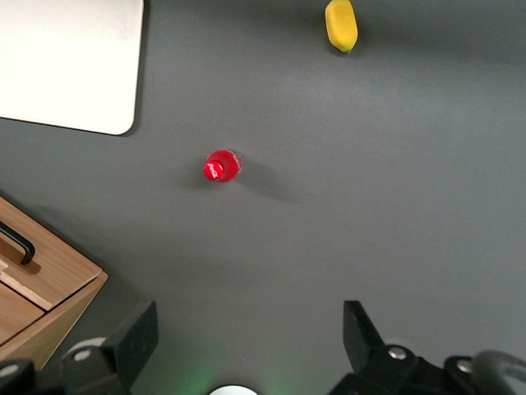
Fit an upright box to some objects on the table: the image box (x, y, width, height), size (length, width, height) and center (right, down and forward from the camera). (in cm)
- red bottle: [204, 149, 38, 34]; [4.3, 4.3, 19.0]; [-5.8, -5.6, 52.3] cm

